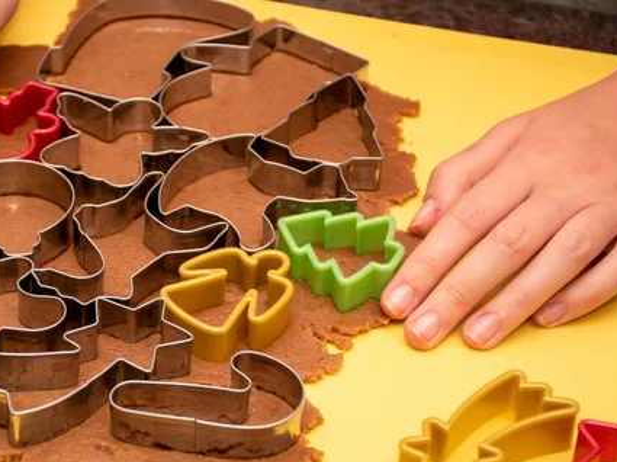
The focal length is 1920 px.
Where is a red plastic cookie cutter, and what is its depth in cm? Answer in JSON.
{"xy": [5, 124], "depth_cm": 73.7}
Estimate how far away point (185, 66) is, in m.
0.766
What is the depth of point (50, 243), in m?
0.680
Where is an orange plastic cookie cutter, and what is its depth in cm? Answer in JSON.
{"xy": [494, 451], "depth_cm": 60.3}
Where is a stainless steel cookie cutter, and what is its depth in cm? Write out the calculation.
Pixel: (262, 176)
Edge pixels: (148, 196), (346, 183)
Size in the image = sqrt((346 - 148)^2 + (196 - 183)^2) = 198 px
Real size: about 7.3 cm
Distance from the camera = focal length * real size / size in the image = 1920 * 7.3 / 198 = 70.8 cm
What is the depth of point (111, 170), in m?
0.724
